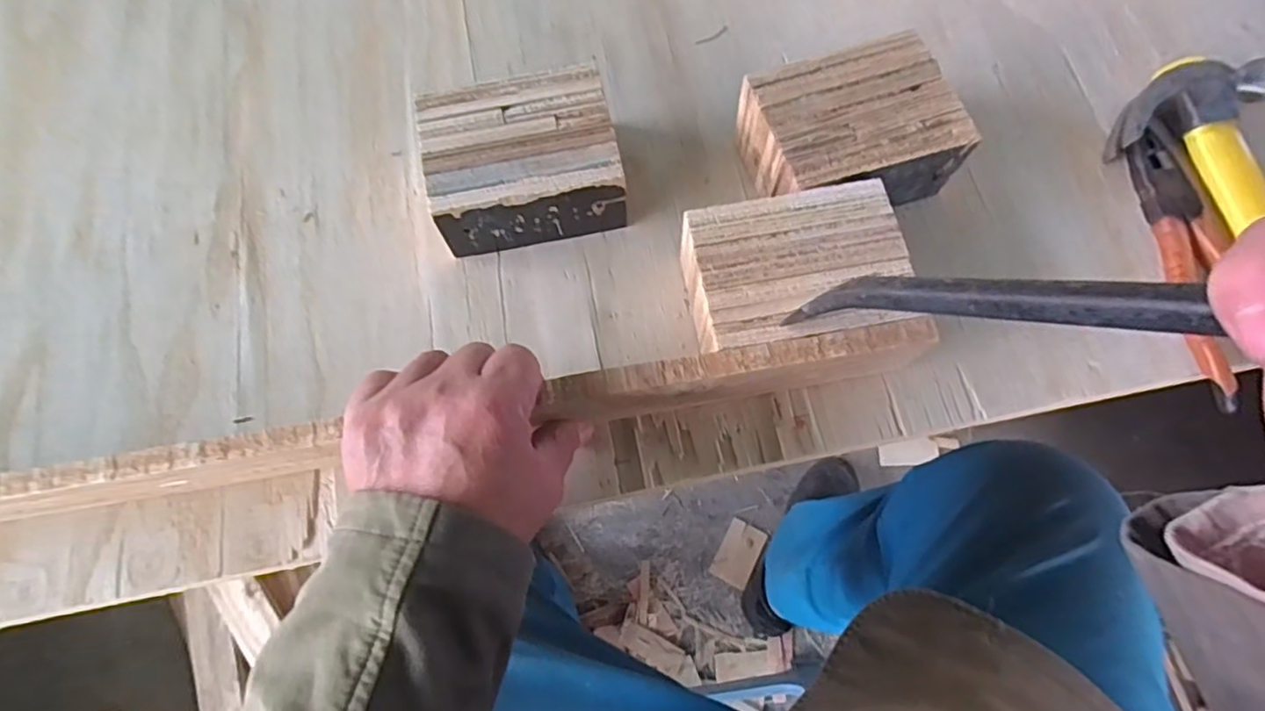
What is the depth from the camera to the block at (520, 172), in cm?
43.5
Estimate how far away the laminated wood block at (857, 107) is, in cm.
43.6
